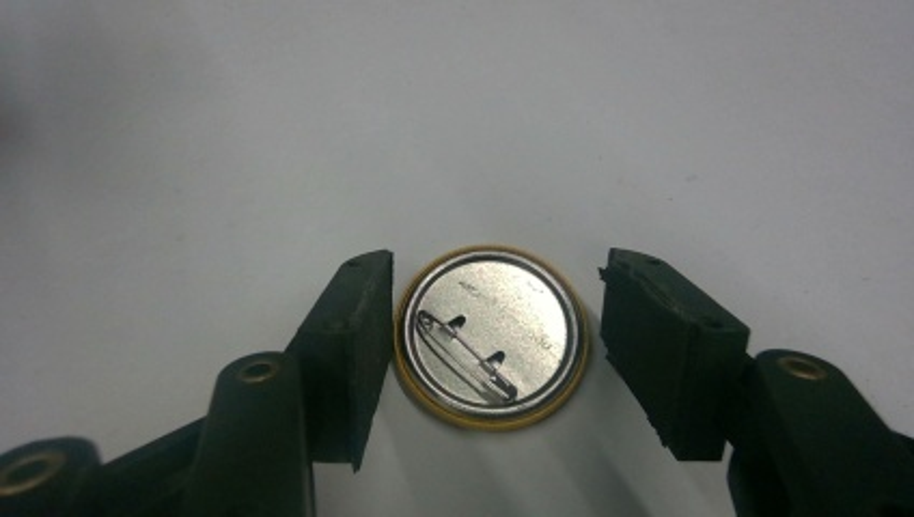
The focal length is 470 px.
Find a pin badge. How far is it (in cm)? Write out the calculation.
Location: (492, 337)
Edges: (491, 246), (491, 429)
Span in pixels = 429 - 246 = 183 px
True span ≈ 4.3 cm
Distance = focal length · true span / span in pixels = 470 · 4.3 / 183 = 11.0 cm
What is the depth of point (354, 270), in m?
0.087
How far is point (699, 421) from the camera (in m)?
0.066
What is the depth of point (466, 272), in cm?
11.4
